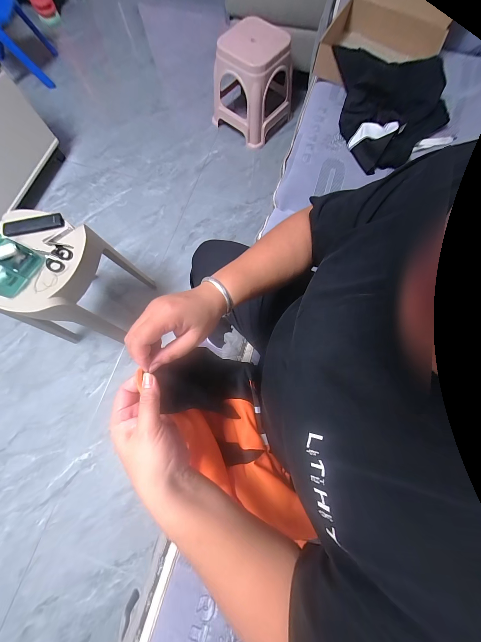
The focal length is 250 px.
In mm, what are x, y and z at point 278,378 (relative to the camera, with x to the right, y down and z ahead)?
(53, 80, 345)

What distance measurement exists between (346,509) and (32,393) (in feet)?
4.030

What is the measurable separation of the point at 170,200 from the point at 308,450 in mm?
1313

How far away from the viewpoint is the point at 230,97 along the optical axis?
1219mm

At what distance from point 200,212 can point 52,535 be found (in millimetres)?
1403

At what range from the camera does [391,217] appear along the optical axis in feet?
0.769

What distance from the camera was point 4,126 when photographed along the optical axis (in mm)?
1094

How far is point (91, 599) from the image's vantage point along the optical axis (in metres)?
0.799

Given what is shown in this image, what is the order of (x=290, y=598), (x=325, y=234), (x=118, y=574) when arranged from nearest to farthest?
(x=290, y=598)
(x=325, y=234)
(x=118, y=574)

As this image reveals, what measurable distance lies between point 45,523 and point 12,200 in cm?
151.6

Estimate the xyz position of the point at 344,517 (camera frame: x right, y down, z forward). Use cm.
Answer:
(8.3, 15.7, 19.7)

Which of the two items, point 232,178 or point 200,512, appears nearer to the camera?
point 200,512

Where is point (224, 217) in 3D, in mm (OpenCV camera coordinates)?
(-80, -524, 1248)

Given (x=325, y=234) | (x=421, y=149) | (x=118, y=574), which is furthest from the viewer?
(x=118, y=574)

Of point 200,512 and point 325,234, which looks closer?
point 200,512

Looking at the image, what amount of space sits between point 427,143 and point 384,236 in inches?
28.69

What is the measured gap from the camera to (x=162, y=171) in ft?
4.227

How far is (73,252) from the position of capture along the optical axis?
0.633m

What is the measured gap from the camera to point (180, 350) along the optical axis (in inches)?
11.21

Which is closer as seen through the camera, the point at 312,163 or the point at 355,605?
the point at 355,605

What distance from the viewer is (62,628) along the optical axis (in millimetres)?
784

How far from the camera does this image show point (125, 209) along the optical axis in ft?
4.120

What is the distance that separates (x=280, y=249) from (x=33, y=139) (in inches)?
60.87
